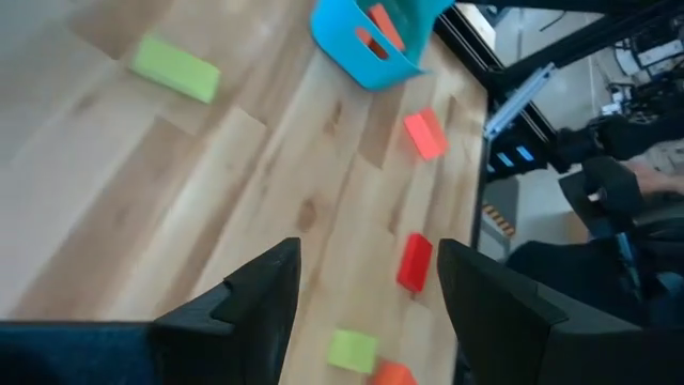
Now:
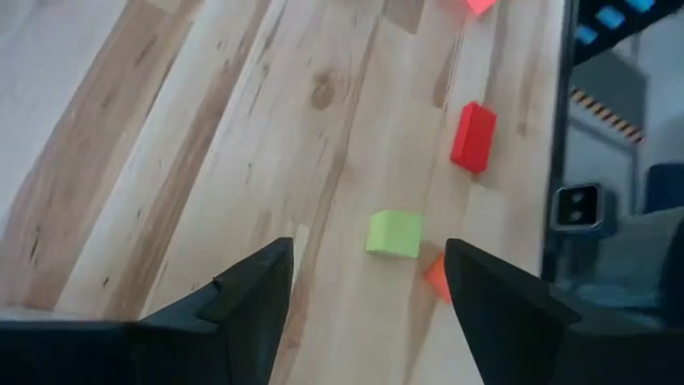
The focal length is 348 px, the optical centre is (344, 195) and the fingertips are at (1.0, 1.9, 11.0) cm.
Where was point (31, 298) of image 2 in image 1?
out of view
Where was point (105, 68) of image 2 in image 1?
[123, 185]
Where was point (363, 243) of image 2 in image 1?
[326, 353]
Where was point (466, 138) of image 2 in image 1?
[410, 263]
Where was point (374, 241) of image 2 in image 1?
[336, 356]
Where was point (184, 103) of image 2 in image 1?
[191, 219]
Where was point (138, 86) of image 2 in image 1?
[151, 204]
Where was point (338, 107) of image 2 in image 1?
[318, 230]
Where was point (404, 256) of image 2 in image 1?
[360, 371]
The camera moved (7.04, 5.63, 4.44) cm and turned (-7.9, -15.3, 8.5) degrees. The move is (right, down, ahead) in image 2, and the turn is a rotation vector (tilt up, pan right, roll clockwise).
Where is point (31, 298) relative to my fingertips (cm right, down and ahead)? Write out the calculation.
Same point in image 1: out of view, so can't triangulate
Depth ≈ 19.3 cm
Right of the camera ≈ -17.6 cm
Down from the camera ≈ 5.8 cm
Offset = (right, down, depth) - fingertips = (-17.6, 5.8, 19.3) - (1.0, 1.9, 11.0) = (-18.6, 3.9, 8.3) cm
Would closing now pinch that exact spot? no
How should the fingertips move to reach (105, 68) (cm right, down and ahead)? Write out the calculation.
Same point in image 1: (123, 185)
Lens distortion: small
Corrected for the turn = (123, 185) rotated by (7.9, 15.3, -8.5) degrees = (233, 163)
Shift in x = 233 - 105 = 128 px
Pixels from centre = 233 - 344 = -111 px
Depth = (focal length * move right - pixels from centre * move ahead) / shift = (348 * 7.04 - (-111) * 4.44) / 128 = (2449.92 - (-492.84)) / 128 = 2942.76 / 128 = 23.0 cm
Right of the camera ≈ -16.0 cm
Down from the camera ≈ -8.5 cm
Offset = (right, down, depth) - fingertips = (-16.0, -8.5, 23.0) - (1.0, 1.9, 11.0) = (-17.0, -10.4, 12.0) cm
Would closing now pinch that exact spot? no
